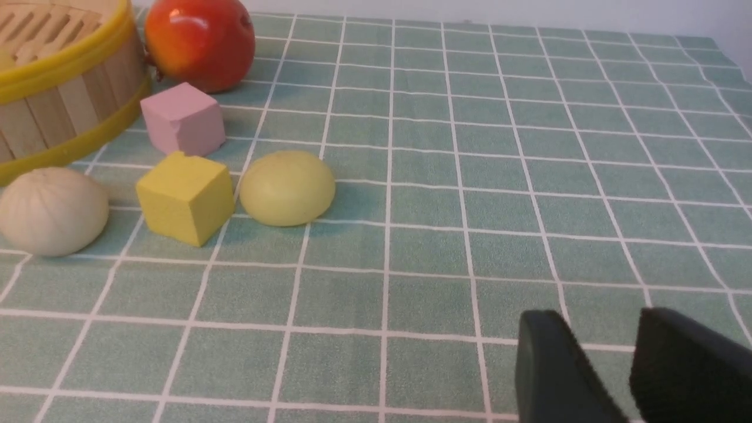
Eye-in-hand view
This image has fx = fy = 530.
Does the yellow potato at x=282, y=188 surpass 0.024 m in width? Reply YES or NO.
YES
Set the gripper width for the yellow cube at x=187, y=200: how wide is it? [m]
~0.054 m
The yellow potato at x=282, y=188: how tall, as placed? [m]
~0.037 m
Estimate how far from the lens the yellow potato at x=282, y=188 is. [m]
~0.300 m
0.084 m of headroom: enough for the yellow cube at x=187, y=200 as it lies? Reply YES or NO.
YES
